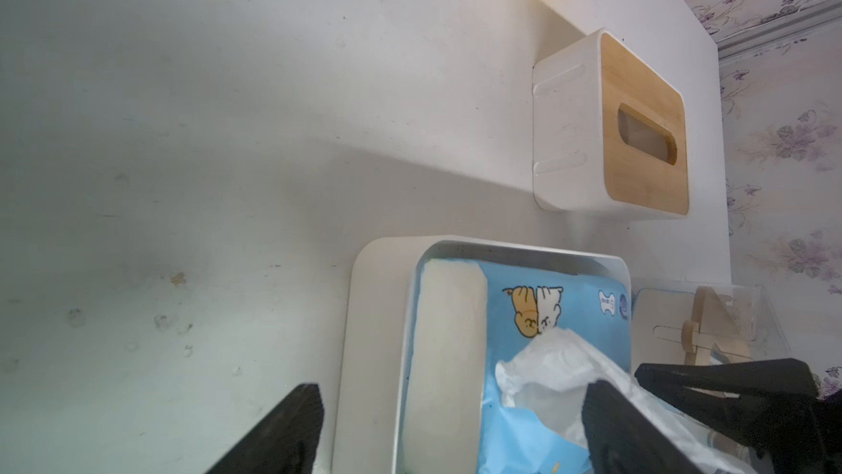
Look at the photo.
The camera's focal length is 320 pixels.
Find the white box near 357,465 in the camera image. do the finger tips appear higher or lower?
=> Higher.
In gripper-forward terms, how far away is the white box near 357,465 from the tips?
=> Approximately 1.3 centimetres.
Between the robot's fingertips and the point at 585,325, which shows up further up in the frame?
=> The point at 585,325.
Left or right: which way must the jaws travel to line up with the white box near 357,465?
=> Left.
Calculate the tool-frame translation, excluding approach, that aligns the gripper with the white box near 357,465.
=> 4.1 centimetres left, 5.9 centimetres down.
